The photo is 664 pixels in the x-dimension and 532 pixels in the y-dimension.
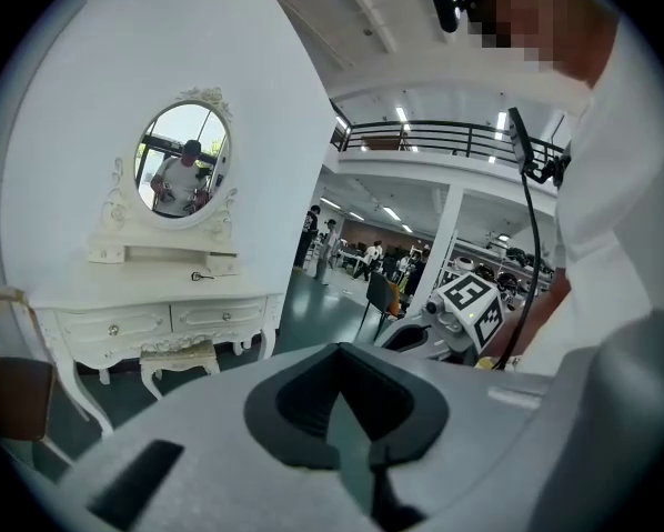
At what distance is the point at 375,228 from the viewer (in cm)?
604.0

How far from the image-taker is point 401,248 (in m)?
5.716

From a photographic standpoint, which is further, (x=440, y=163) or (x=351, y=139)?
(x=351, y=139)

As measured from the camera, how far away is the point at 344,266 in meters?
6.100

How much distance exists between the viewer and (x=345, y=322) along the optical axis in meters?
2.578

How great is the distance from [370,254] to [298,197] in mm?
4893

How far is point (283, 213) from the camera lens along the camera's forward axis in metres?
1.191

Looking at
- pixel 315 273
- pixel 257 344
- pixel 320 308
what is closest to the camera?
pixel 257 344

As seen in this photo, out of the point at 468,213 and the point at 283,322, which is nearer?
the point at 283,322

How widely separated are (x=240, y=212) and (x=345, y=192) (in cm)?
465.5

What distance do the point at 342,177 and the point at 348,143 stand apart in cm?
77.9

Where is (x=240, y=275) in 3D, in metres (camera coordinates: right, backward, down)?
(-0.460, -0.779, 0.050)

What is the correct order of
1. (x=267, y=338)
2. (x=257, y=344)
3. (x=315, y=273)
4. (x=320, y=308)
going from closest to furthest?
(x=267, y=338) < (x=257, y=344) < (x=320, y=308) < (x=315, y=273)

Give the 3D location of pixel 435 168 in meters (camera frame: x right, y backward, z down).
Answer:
(1.778, -2.359, -1.677)

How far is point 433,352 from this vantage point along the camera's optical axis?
18.1 centimetres

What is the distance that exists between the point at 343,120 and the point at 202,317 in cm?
430.9

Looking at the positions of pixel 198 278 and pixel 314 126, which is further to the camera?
pixel 314 126

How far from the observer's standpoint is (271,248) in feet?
3.934

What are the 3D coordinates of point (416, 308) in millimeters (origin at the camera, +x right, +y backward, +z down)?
(1369, -2492, 683)

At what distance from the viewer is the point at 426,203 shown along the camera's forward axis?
3.990 m

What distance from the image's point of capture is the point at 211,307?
0.550m

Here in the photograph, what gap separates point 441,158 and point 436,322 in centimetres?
326.9

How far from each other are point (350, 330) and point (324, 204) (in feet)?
13.377
